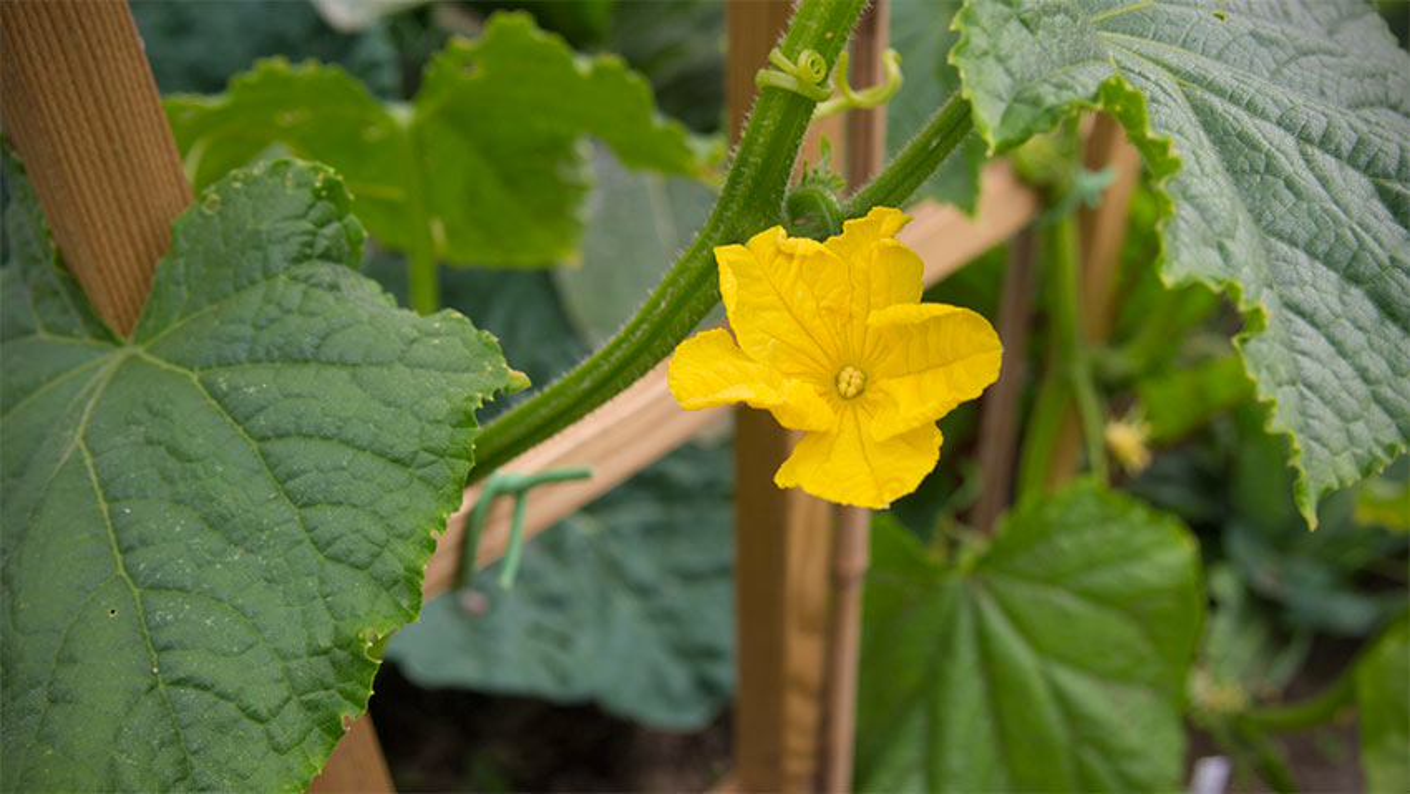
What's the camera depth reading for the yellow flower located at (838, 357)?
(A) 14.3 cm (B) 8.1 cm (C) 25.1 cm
(C) 25.1 cm
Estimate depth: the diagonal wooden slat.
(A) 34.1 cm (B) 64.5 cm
(A) 34.1 cm
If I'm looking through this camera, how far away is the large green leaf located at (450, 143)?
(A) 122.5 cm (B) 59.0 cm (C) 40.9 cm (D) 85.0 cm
(C) 40.9 cm
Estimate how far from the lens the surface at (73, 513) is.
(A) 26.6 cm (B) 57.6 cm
(A) 26.6 cm
